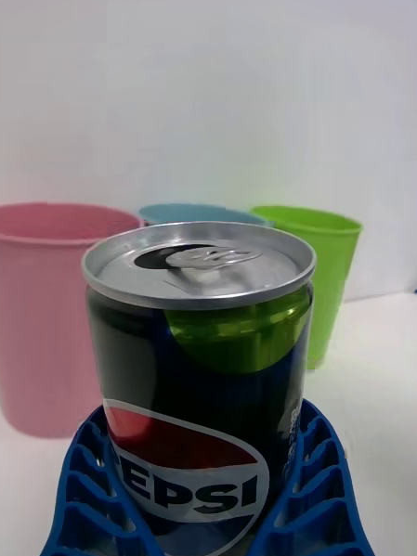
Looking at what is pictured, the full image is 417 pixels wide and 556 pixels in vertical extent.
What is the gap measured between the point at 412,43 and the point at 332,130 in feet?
0.662

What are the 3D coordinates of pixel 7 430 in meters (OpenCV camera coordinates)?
(-0.218, 0.166, 0.392)

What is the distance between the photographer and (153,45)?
0.436 meters

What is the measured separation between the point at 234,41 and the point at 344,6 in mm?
190

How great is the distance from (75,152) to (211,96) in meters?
0.195

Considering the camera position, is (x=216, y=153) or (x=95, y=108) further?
(x=216, y=153)

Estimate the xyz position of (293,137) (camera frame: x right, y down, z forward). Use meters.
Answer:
(0.135, -0.222, 0.578)

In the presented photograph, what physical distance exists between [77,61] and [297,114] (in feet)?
1.066

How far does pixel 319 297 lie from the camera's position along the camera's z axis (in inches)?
19.79

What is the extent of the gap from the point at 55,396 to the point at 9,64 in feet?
1.146

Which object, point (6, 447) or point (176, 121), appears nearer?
point (6, 447)

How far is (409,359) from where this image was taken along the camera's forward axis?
2.030ft

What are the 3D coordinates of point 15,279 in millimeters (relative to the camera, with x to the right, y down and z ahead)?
(-170, 2, 319)

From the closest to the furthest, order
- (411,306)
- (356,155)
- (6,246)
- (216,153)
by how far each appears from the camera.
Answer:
(6,246), (216,153), (356,155), (411,306)

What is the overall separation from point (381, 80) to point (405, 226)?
32.7 cm

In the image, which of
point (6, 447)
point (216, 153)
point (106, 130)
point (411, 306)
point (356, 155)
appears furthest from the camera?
point (411, 306)

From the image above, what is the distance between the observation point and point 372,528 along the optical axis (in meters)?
0.329

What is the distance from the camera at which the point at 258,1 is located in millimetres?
473

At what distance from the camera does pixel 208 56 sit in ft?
1.542

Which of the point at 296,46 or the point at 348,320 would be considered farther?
the point at 348,320

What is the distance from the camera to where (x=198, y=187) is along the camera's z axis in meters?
0.534

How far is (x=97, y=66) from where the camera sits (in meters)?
0.418

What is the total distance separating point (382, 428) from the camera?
456 mm
